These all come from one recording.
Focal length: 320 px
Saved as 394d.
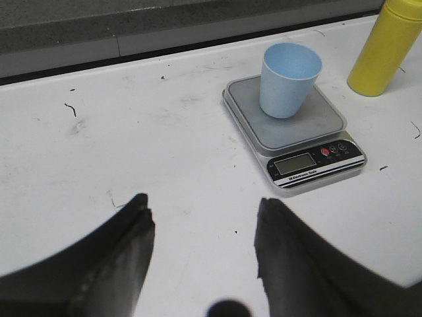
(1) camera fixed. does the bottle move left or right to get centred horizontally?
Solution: left
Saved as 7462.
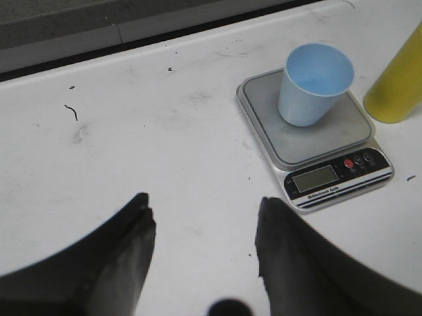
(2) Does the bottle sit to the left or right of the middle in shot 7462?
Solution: right
